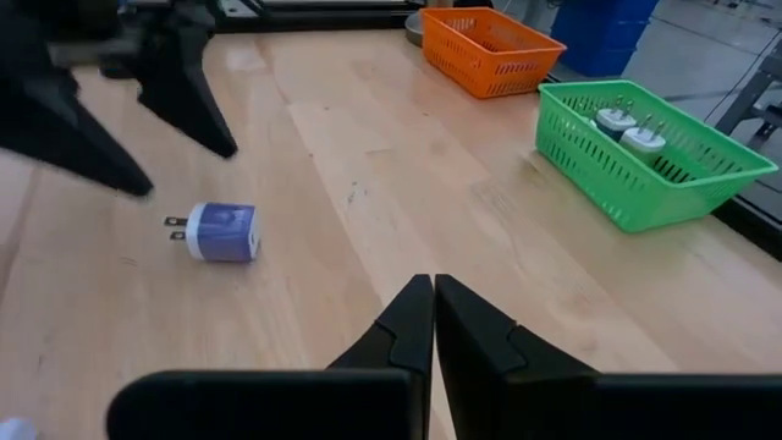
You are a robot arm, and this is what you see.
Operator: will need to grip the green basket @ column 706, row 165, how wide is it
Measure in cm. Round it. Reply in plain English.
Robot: Approximately 16 centimeters.
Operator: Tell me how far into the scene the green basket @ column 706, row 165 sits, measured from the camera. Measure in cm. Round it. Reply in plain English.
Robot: The green basket @ column 706, row 165 sits about 32 centimeters away.
